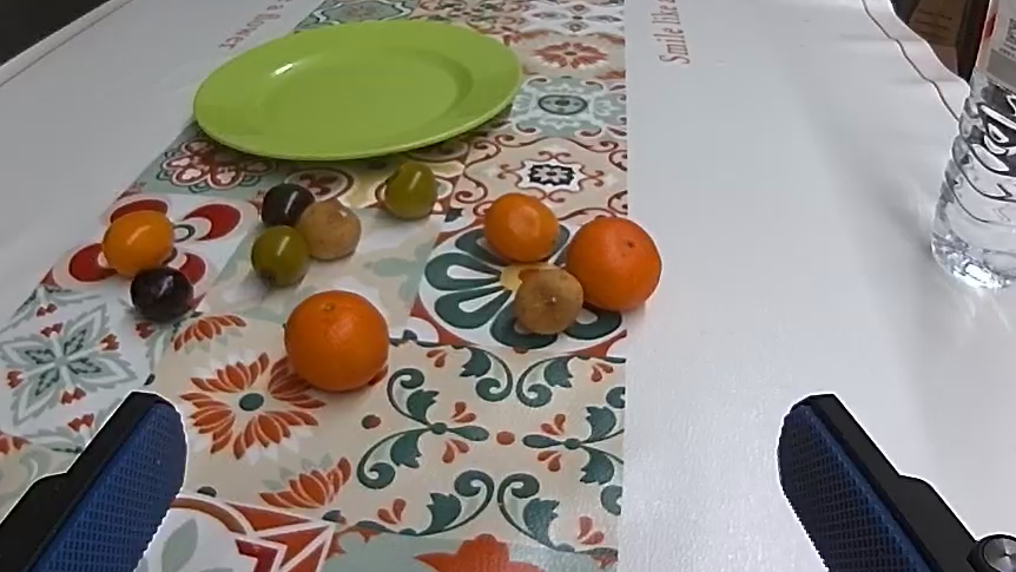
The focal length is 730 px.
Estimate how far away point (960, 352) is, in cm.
26.9
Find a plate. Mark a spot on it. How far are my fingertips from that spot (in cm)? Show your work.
Where the fingertips would meet: at (488, 382), depth ≈ 12.9 cm
Plate: at (389, 85), depth ≈ 49.7 cm
Ahead = object depth - fingertip depth = 49.7 - 12.9 = 36.8 cm
Right of the fingertips ≈ -6.5 cm
Down from the fingertips ≈ -10.3 cm
Straight-line distance = √(ahead² + right² + down²) = √(36.8² + (-6.5)² + (-10.3)²) = 38.8 cm
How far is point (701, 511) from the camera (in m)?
0.218
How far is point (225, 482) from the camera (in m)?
0.231
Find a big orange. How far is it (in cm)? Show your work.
Pixel: (337, 329)
Opposite edges: (284, 341), (388, 341)
Size in the image = 388 - 284 = 104 px
Actual size ≈ 3.9 cm
Distance = focal length · actual size / size in the image = 730 · 3.9 / 104 = 27.4 cm
